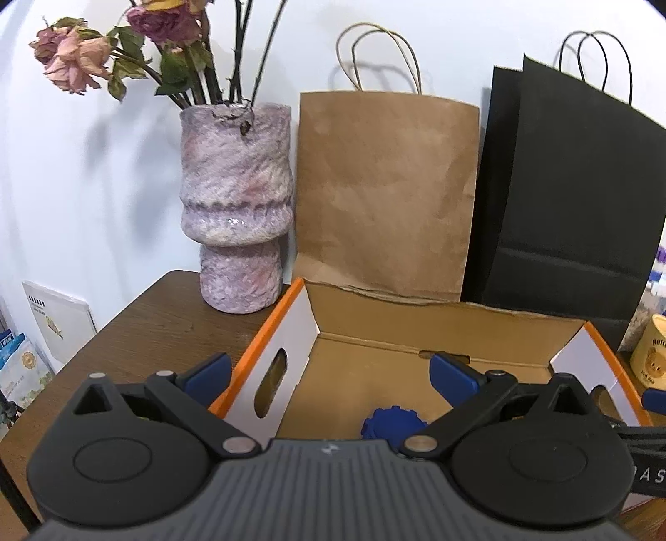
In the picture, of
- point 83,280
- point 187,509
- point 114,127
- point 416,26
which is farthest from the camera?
point 83,280

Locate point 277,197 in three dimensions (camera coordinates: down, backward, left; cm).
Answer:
(-8.5, -32.0, 5.7)

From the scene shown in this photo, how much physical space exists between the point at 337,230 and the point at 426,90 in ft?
0.686

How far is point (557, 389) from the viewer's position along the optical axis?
0.073 m

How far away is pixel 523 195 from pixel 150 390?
0.319 meters

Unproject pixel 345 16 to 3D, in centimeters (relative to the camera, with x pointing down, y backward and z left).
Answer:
(-32.8, -28.6, -1.8)

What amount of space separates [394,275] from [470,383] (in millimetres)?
254

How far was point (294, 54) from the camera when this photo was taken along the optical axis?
32.0cm

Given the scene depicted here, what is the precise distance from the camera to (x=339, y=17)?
11.36 inches

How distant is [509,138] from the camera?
9.75 inches

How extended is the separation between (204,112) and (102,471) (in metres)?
0.295

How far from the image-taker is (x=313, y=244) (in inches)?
14.75

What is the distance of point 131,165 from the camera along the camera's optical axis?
0.422 m

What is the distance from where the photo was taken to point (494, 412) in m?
0.073

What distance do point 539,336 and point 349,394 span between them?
0.217 meters

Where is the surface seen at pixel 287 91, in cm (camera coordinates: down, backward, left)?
(-23.8, -34.5, 5.6)

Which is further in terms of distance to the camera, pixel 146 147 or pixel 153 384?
pixel 146 147

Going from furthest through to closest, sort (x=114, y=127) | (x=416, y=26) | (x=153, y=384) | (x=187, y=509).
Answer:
(x=114, y=127)
(x=416, y=26)
(x=153, y=384)
(x=187, y=509)

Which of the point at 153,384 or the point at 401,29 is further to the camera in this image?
the point at 401,29

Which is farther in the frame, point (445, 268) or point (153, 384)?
point (445, 268)

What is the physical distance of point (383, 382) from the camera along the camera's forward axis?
0.937 feet

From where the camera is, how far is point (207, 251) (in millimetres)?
343

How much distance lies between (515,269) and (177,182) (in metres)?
0.473
